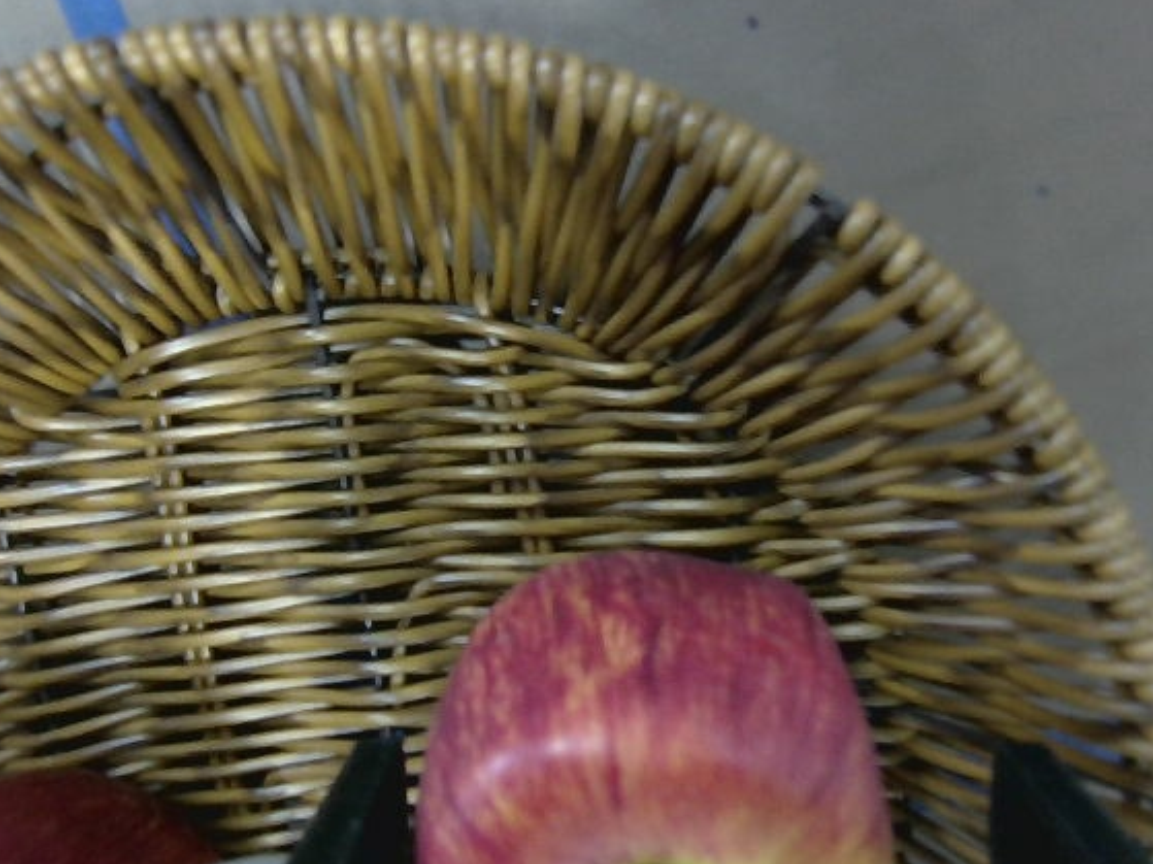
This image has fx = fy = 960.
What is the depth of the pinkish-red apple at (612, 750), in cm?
12.0
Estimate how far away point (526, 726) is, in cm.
11.3
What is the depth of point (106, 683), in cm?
17.0
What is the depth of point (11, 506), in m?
0.16
